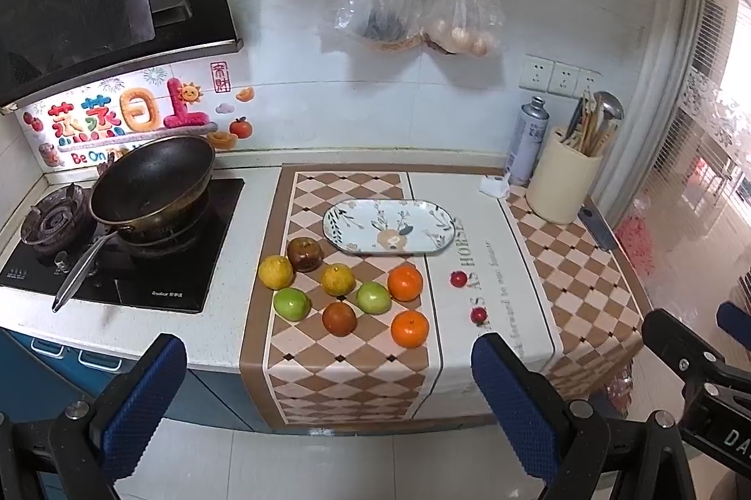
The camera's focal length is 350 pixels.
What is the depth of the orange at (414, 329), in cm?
58.3
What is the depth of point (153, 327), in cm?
58.5
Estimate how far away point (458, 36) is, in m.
0.573
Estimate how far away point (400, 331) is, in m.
0.541
